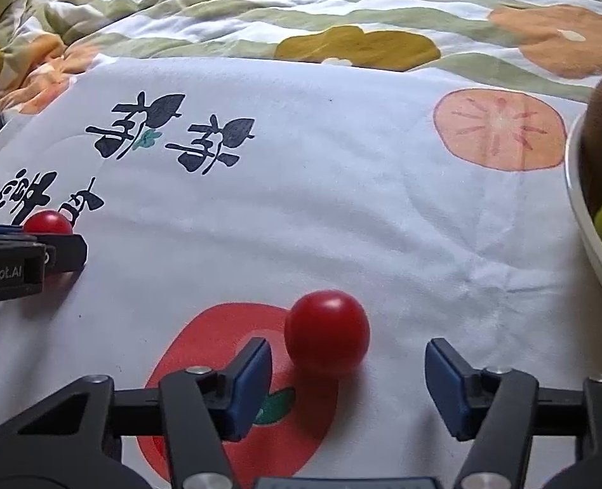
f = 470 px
Query: Report the depth value at the point at <529, 328>. I need it in m.
Result: 0.175
Query: Report the depth value at the point at <420, 20>. I need it in m.
Result: 0.703
Query: Report the depth value at the point at <162, 145>. I need it in m.
Result: 0.283
Query: Report the depth value at the point at <505, 53>. I need it in m.
Result: 0.621
Query: Report the depth value at the point at <478, 35>. I need it in m.
Result: 0.659
